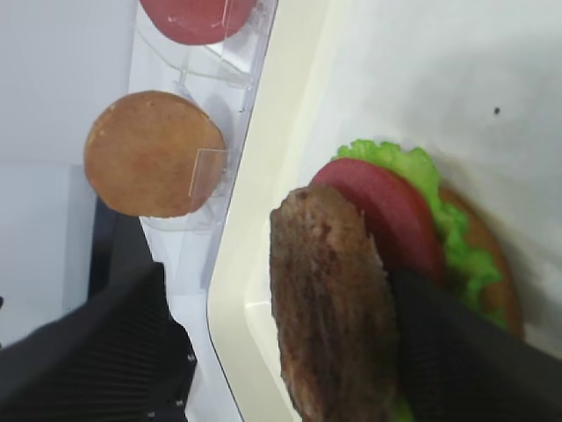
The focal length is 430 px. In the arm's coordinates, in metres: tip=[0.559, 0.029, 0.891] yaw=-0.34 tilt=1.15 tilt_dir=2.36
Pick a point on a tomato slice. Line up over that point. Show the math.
Tomato slice: at (386, 215)
Spot straight below the gripper: (321, 282)
Error right in the picture ≈ 0.003 m
Error up in the picture ≈ 0.020 m
Picture right, in the arm's axes = (cos(yaw), sin(yaw)) = (cos(-0.34), sin(-0.34)) = (0.943, -0.333)
Picture up, in the arm's axes = (-sin(yaw), cos(yaw)) = (0.333, 0.943)
Move = error right × picture right + error up × picture up = 0.003 × (0.943, -0.333) + 0.020 × (0.333, 0.943) = (0.009, 0.018) m
Goal = tip + move = (0.559, 0.029) + (0.009, 0.018) = (0.568, 0.047) m
Length of the move = √(0.009² + 0.018²) = 0.02012 m
Already lined up (within 0.02 m)? 0.02012 ≥ 0.02, so no
